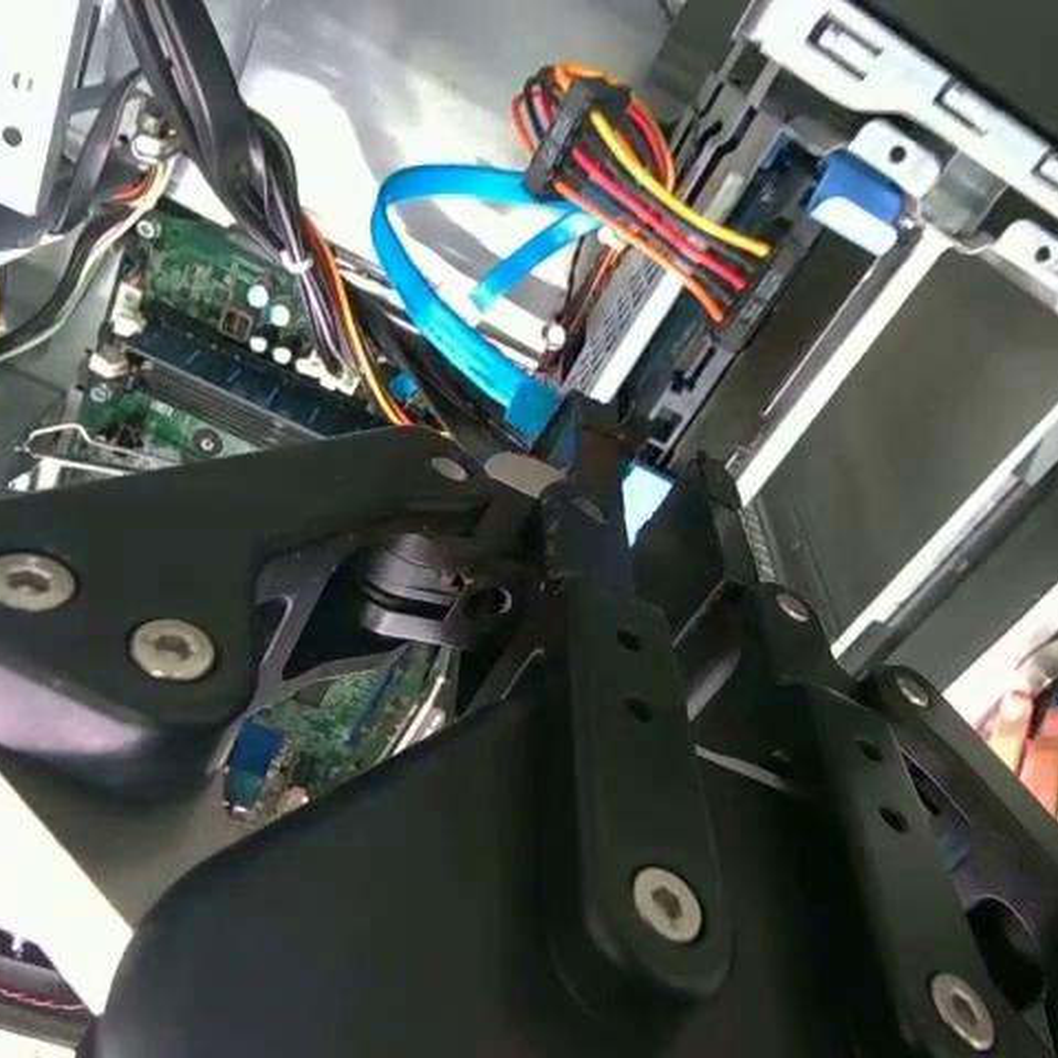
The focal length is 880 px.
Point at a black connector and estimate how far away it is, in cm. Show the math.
Position in the image: (589, 93)
Opposite edges: (526, 188), (608, 84)
Apparent span = sqrt((608 - 526)^2 + (188 - 84)^2) = 132 px
Actual span ≈ 2.4 cm
Distance from the camera = focal length * actual span / apparent span = 880 * 2.4 / 132 = 16.0 cm
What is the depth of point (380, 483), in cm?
10.0
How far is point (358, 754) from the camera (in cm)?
44.0
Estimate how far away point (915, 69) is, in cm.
14.0
